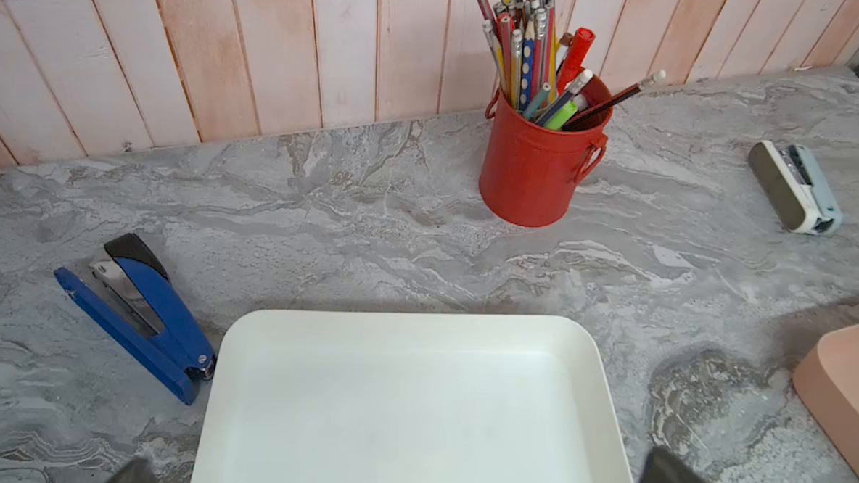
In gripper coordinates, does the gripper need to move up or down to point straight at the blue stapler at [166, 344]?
Shift down.

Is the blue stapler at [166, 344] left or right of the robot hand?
Left, as far as I can tell.

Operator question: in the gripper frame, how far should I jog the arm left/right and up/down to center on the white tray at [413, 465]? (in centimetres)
The gripper should go 1.0 cm to the right and 21.1 cm down.

